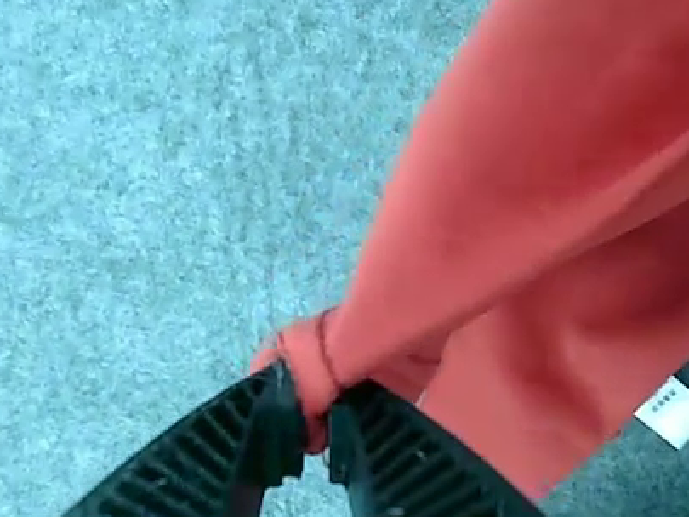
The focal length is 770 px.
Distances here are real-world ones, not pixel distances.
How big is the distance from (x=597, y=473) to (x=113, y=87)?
21.4 cm

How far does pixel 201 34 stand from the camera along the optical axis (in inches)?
11.03

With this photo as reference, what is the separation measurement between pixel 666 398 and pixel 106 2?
0.778 ft

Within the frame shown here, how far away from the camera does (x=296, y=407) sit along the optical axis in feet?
0.41

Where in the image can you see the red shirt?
[613, 147]

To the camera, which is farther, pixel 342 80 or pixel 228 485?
pixel 342 80

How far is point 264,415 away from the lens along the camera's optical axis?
0.386 ft

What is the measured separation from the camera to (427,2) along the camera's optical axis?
0.848 ft

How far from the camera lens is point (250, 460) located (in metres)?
0.11

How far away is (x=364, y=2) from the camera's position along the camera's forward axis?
26.4 centimetres

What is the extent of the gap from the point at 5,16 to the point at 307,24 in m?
0.12

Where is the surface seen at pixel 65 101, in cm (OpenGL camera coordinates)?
(-10.6, 6.0, -29.4)

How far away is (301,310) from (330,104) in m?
0.07

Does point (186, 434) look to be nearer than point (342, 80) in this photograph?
Yes

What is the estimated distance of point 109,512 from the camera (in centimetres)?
9.4

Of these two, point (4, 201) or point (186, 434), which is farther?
point (4, 201)

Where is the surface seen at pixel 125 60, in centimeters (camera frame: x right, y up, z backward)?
(-8.2, 7.4, -28.8)

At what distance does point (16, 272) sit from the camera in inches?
11.66
